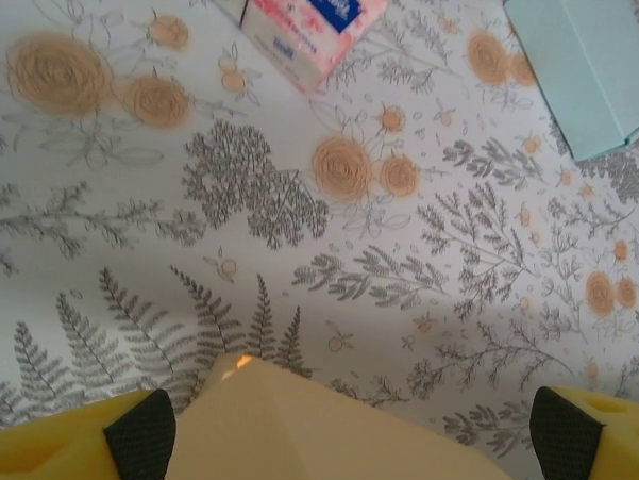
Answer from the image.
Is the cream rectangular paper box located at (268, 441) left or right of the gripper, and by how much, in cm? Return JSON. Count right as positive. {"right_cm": -4.1}
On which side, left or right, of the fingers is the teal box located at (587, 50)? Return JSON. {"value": "right"}
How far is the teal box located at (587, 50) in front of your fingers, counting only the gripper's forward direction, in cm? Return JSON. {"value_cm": 28.8}
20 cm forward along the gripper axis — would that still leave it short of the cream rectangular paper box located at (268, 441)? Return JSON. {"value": false}
